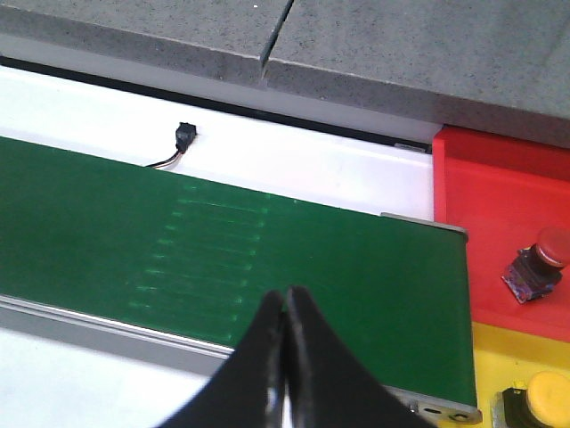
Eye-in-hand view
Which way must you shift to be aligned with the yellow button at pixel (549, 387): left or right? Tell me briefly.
The answer is right.
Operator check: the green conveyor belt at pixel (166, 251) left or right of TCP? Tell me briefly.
Left, that's it.
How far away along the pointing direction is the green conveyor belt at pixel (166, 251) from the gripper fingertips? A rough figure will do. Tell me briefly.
221mm in the pointing direction.
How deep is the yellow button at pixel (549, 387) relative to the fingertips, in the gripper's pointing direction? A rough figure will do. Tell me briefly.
The yellow button at pixel (549, 387): 145mm.
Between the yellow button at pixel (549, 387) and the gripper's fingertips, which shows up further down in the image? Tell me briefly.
The yellow button at pixel (549, 387) is further down in the image.
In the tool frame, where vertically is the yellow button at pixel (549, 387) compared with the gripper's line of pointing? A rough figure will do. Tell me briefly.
155mm down.
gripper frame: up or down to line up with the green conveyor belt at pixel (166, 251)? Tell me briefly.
Move the gripper down.
